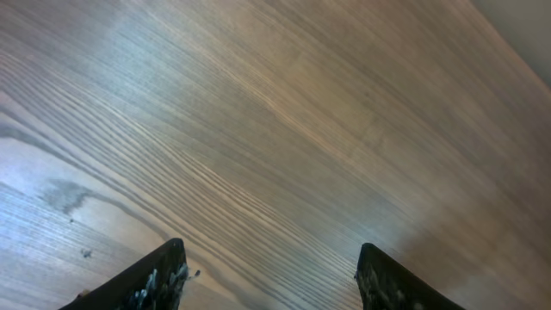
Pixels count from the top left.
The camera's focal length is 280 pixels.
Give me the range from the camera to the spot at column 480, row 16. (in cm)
roughly 51.1 centimetres
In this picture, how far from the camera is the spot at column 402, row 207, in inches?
roughly 19.4 inches
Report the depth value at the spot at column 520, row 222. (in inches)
roughly 22.4 inches
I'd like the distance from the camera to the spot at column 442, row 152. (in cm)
roughly 50.8 centimetres
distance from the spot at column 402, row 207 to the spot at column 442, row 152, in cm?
roughly 12.6 centimetres
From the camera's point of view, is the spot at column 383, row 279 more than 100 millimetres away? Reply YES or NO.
NO
